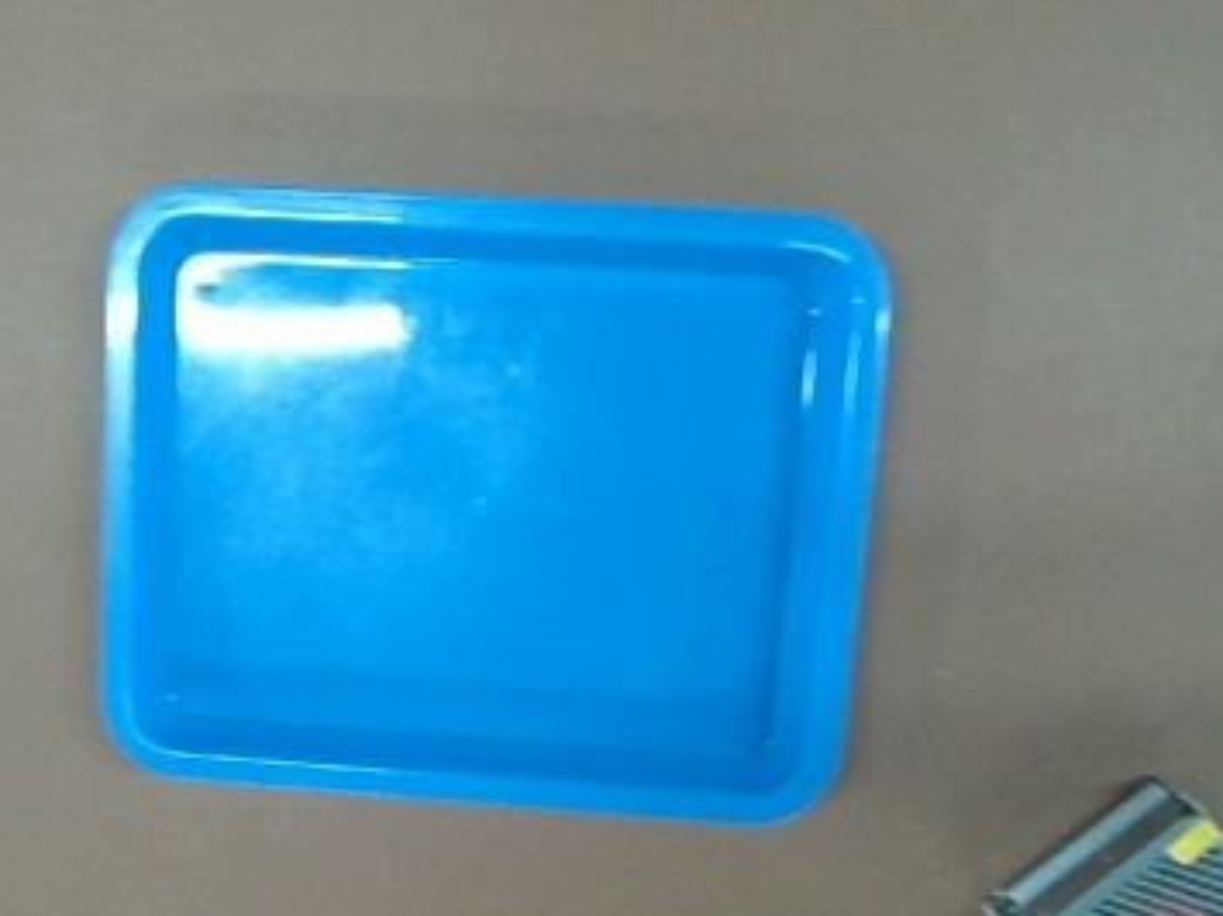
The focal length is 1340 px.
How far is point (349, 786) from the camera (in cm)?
60.9
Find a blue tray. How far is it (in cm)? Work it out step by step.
Position in the image: (487, 504)
Edge pixels: (108, 479), (864, 524)
Span in the image = √((864 − 108)² + (524 − 479)²) = 757 px
True span ≈ 33.2 cm
Distance = focal length × true span / span in the image = 1340 × 33.2 / 757 = 58.8 cm
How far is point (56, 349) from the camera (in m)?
0.614
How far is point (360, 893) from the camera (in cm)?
64.5
